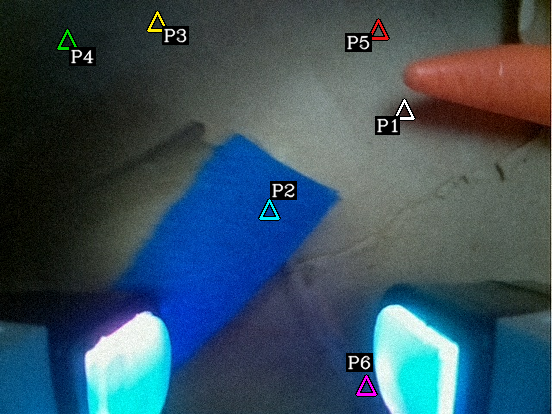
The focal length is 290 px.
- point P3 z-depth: 8 centimeters
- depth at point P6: 9 centimeters
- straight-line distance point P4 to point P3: 3 centimeters
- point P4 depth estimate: 8 centimeters
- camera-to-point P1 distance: 9 centimeters
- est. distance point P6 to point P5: 11 centimeters
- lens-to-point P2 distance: 7 centimeters
